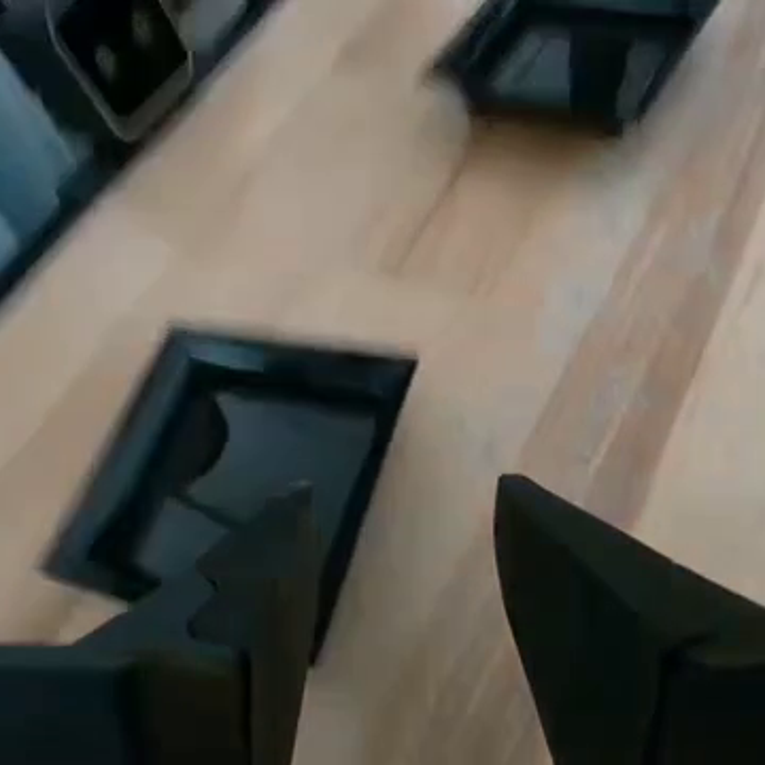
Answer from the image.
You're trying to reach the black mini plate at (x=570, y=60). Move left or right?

right

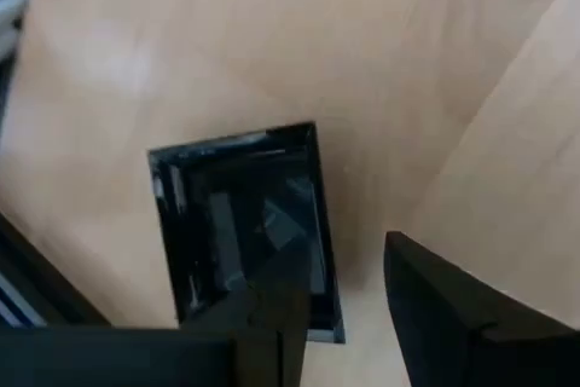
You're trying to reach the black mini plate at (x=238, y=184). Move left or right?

left

